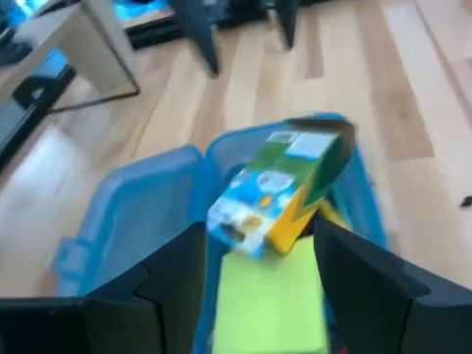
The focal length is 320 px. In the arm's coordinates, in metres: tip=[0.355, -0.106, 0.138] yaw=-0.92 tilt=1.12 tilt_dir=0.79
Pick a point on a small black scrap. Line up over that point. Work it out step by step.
Small black scrap: at (468, 201)
Where the gripper would land: (300, 337)
Error right in the image: about 0.143 m
Error up in the image: about 0.096 m
Image right, in the arm's axes = (cos(yaw), sin(yaw)) = (cos(-0.92), sin(-0.92)) = (0.606, -0.796)
Image up, in the arm's axes = (-sin(yaw), cos(yaw)) = (0.796, 0.606)
Move = error right * image right + error up * image up = 0.143 * (0.606, -0.796) + 0.096 * (0.796, 0.606) = (0.163, -0.056) m
New position = tip + move = (0.355, -0.106) + (0.163, -0.056) = (0.518, -0.162) m
Length of the move = sqrt(0.163^2 + (-0.056)^2) = 0.172 m
Lined up to begin with (within 0.02 m)? 0.172 >= 0.02, so no
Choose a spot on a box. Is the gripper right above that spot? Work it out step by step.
Box: at (261, 212)
Where the gripper would land: (300, 337)
Error right in the image: about -0.014 m
Error up in the image: about 0.080 m
Image right, in the arm's axes = (cos(yaw), sin(yaw)) = (cos(-0.92), sin(-0.92)) = (0.606, -0.796)
Image up, in the arm's axes = (-sin(yaw), cos(yaw)) = (0.796, 0.606)
Move = error right * image right + error up * image up = -0.014 * (0.606, -0.796) + 0.080 * (0.796, 0.606) = (0.055, 0.060) m
New position = tip + move = (0.355, -0.106) + (0.055, 0.060) = (0.410, -0.046) m
Length of the move = sqrt(0.055^2 + 0.060^2) = 0.081 m
Lined up (within 0.02 m)? 0.081 >= 0.02, so no
